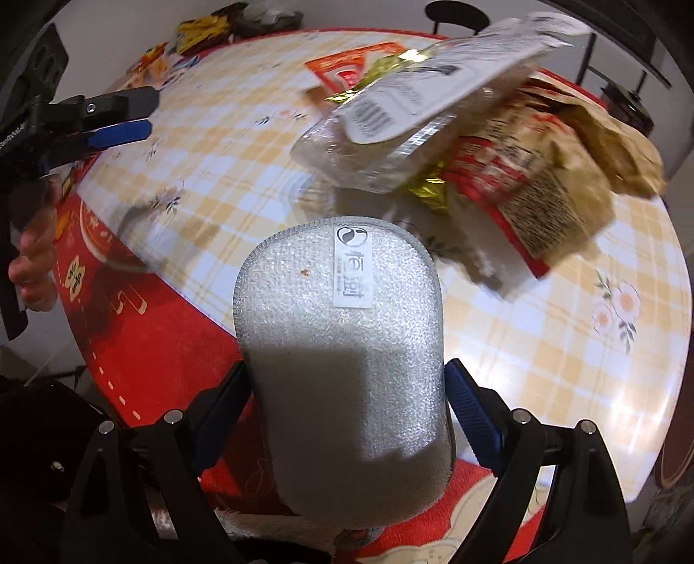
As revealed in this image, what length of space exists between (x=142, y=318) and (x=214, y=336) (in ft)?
0.343

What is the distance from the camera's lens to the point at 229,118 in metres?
0.307

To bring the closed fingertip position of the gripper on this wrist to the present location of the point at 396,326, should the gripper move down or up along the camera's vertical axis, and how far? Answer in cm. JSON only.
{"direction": "up", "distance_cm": 2.3}

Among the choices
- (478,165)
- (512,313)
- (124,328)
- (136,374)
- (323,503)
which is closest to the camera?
(323,503)

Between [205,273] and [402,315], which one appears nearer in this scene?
[402,315]

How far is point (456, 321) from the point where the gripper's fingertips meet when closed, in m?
0.088

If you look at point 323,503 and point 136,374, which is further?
point 136,374

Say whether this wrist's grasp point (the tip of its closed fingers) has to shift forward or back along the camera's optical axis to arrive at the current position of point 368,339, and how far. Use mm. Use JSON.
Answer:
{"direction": "back", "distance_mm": 33}

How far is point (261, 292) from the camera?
3.92 inches

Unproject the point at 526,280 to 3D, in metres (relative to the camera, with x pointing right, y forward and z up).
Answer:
(0.140, 0.171, 0.006)

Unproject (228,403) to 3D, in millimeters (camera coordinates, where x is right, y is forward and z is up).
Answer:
(-42, 84, -42)

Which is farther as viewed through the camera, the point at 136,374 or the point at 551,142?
the point at 136,374

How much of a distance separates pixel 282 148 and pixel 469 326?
25.3cm

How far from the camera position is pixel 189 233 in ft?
0.784

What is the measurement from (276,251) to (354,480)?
0.096 m

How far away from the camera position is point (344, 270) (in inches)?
3.97

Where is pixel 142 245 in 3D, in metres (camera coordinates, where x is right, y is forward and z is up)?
(-0.243, 0.250, 0.051)

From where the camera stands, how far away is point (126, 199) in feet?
0.972

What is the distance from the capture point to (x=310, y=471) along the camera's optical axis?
0.085 m

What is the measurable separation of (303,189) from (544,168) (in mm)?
195

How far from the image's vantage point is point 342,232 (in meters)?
0.104

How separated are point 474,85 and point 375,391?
0.479ft

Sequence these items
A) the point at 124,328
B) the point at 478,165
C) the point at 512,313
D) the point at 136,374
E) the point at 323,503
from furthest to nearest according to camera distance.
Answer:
the point at 124,328, the point at 136,374, the point at 512,313, the point at 478,165, the point at 323,503

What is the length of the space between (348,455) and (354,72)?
1.152 feet

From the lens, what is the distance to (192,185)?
0.871 ft

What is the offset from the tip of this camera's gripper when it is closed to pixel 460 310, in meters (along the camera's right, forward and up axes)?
(0.079, 0.045, 0.021)

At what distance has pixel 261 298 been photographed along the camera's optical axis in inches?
3.90
